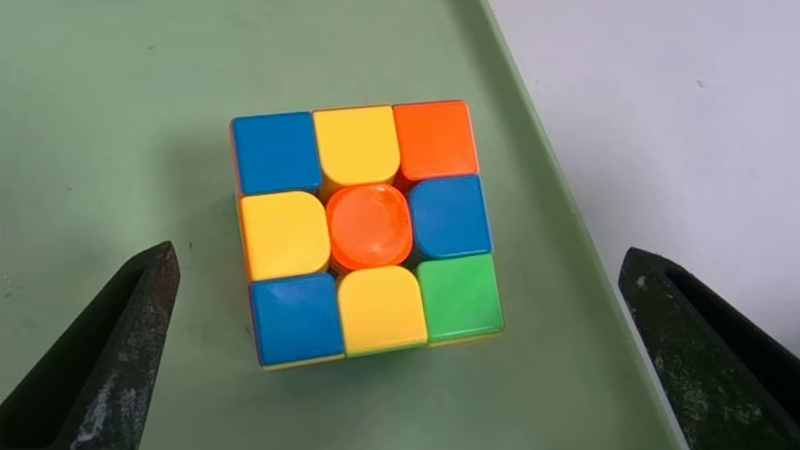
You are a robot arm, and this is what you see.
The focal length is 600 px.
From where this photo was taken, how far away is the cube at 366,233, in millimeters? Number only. 132
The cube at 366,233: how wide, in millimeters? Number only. 56
